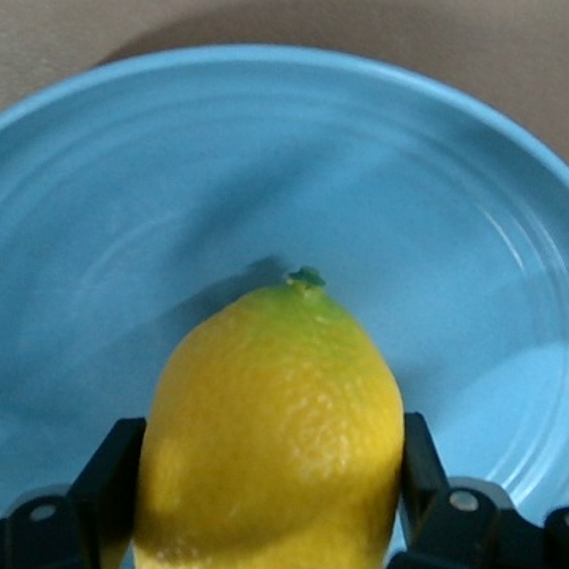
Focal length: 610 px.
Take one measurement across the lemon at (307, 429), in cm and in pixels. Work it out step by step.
Physical span ≈ 5.5 cm
Endpoints: (147, 429), (402, 429)
Span in the image = 402 - 147 = 255 px
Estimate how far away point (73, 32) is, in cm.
14.5
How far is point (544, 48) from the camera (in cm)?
14.7
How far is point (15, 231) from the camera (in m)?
0.150
